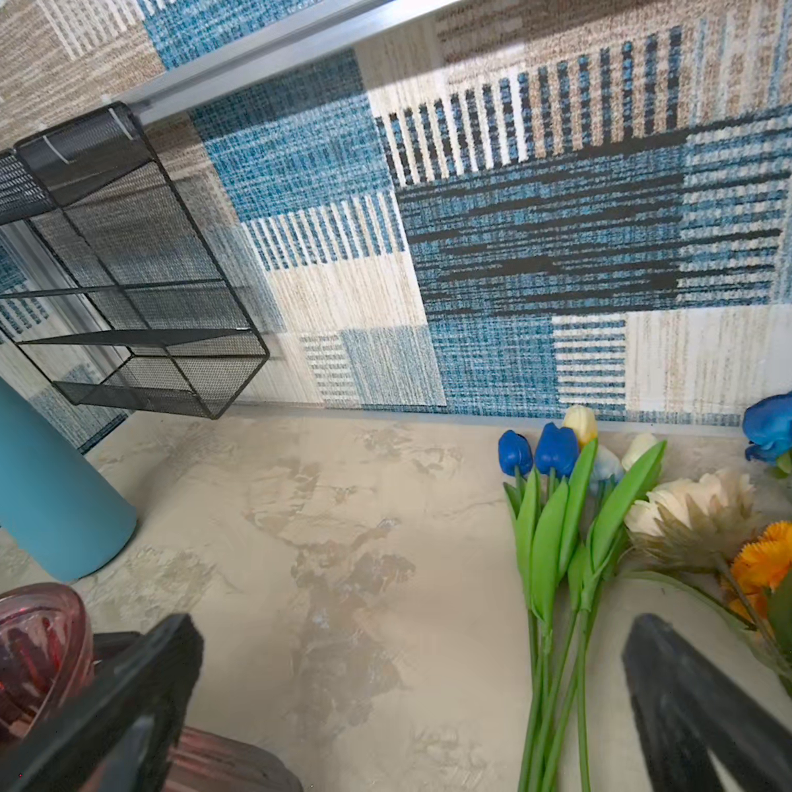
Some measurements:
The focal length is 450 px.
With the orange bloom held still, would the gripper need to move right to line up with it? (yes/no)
yes
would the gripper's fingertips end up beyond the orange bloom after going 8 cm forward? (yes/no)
no
